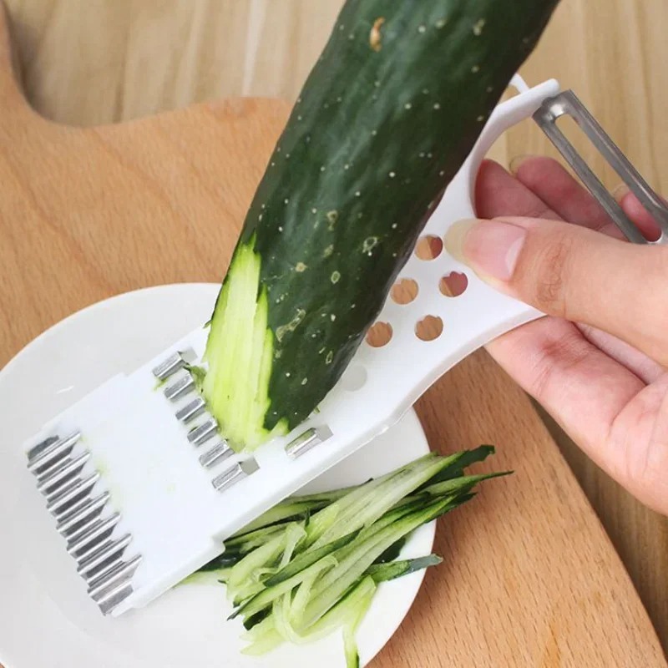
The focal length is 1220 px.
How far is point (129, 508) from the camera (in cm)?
34.0
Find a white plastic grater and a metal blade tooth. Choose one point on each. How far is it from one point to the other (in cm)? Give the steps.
White plastic grater: at (178, 457), depth ≈ 34.1 cm
Metal blade tooth: at (103, 557), depth ≈ 33.5 cm
Offset across the image ≈ 3.3 cm
Depth offset = 34.1 - 33.5 = 0.6 cm
Total distance = sqrt(offset across the image^2 + depth offset^2) = sqrt(3.3^2 + 0.6^2) = 3.4 cm
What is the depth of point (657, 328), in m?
0.306
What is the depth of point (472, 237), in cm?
33.5
